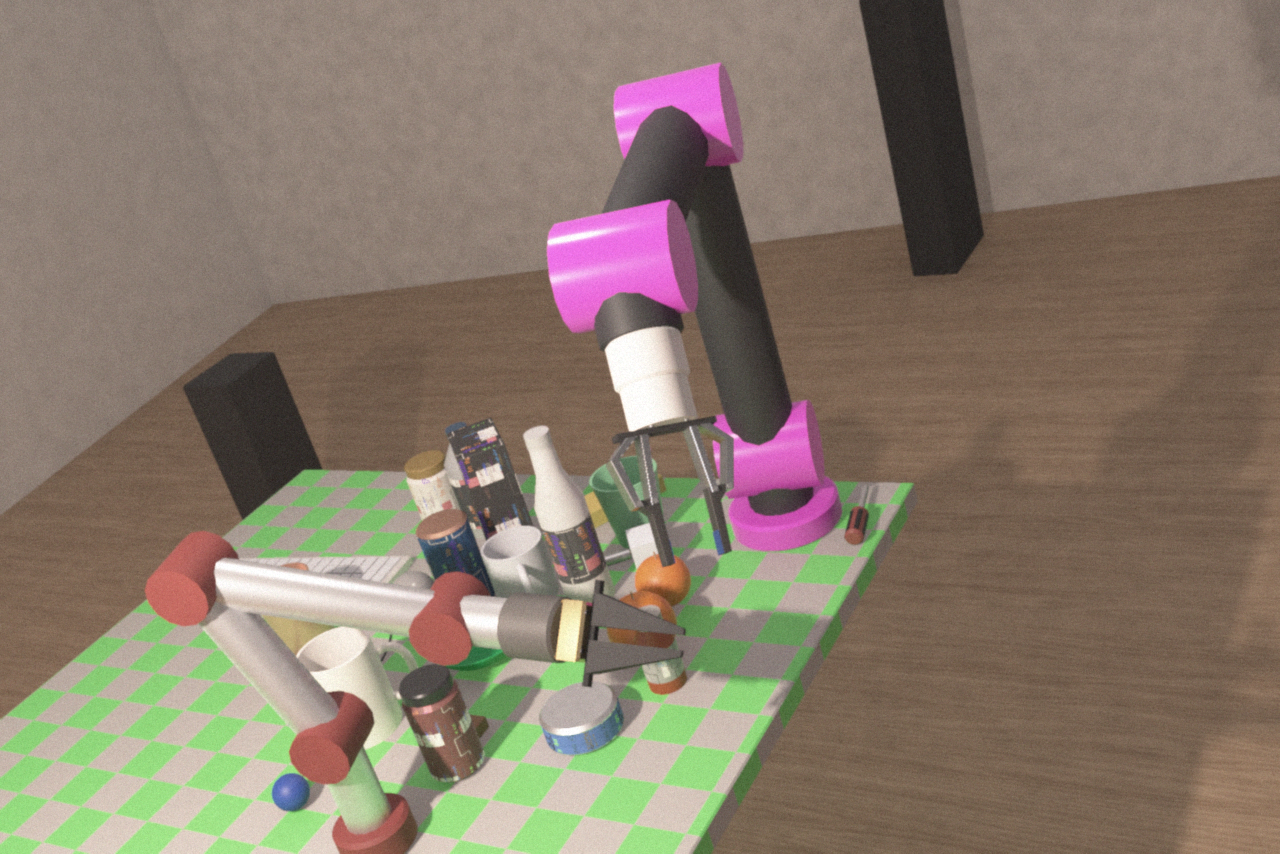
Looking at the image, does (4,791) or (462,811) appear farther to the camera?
(4,791)

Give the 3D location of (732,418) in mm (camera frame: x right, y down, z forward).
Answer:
(108, -10, 1669)

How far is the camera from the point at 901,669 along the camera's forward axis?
2.607 meters

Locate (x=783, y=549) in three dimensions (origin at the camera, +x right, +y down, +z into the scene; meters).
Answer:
(0.171, 0.146, 1.701)

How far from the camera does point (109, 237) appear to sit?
498.6 centimetres

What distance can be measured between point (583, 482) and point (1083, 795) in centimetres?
93.7

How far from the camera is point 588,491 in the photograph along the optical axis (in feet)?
6.493

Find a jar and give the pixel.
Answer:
[441,723]

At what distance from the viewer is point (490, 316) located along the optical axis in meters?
4.924

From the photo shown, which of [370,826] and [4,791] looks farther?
[4,791]

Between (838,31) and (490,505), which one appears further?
(838,31)

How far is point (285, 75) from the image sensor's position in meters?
5.192

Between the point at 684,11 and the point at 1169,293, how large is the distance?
1.797 m

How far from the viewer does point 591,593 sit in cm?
169.4

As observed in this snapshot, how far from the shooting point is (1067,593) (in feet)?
8.777

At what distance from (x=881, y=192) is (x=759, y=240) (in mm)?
462

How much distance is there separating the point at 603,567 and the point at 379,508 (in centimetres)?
53.8

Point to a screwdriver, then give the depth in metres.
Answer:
(857,521), 1.676 metres

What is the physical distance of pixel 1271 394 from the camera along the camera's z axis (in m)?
3.107
